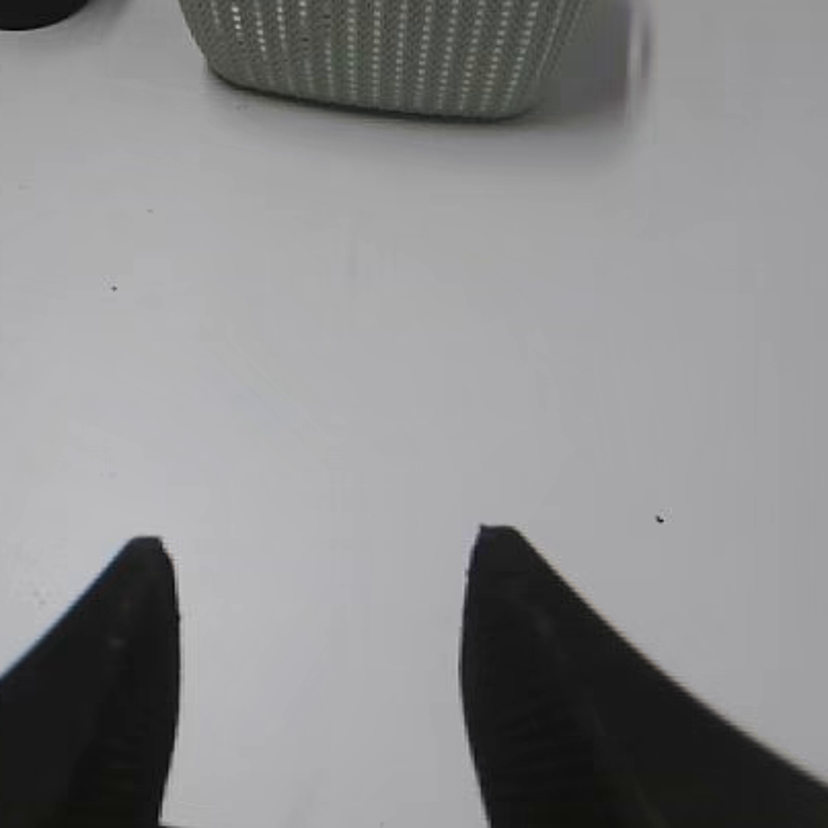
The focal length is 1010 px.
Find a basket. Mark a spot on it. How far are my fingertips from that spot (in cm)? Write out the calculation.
Where the fingertips would meet: pixel (325, 613), depth ≈ 12.1 cm
Basket: pixel (393, 31), depth ≈ 44.0 cm
Ahead = object depth − fingertip depth = 44.0 − 12.1 = 31.9 cm
Right of the fingertips ≈ 2.6 cm
Down from the fingertips ≈ -18.7 cm
Distance = √(ahead² + right² + down²) = √(31.9² + 2.6² + (-18.7)²) = 37.1 cm
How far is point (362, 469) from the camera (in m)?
0.38
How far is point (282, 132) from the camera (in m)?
0.48
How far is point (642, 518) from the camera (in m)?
0.36
